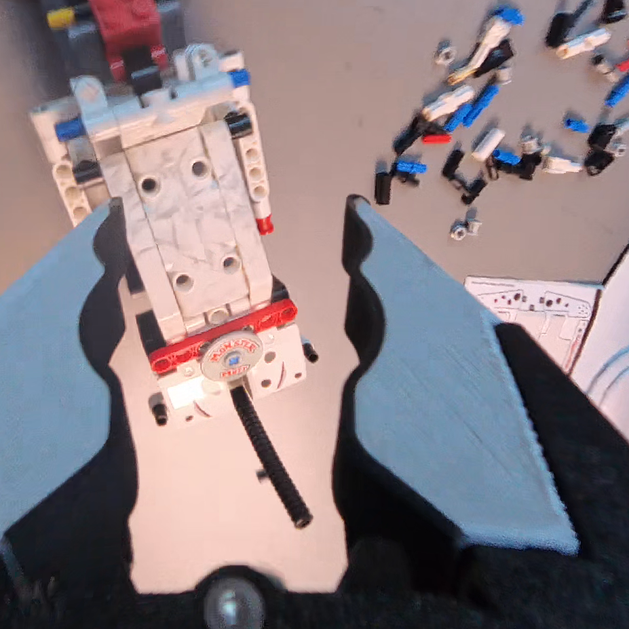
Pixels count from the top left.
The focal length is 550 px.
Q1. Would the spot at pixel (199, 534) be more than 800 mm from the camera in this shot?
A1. Nope

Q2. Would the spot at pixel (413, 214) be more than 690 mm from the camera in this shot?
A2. Nope

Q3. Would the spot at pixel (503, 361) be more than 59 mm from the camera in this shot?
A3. Yep

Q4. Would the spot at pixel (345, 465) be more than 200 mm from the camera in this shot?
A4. Nope

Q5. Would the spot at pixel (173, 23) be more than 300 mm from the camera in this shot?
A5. Nope

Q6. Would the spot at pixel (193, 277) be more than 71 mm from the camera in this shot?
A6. Yep

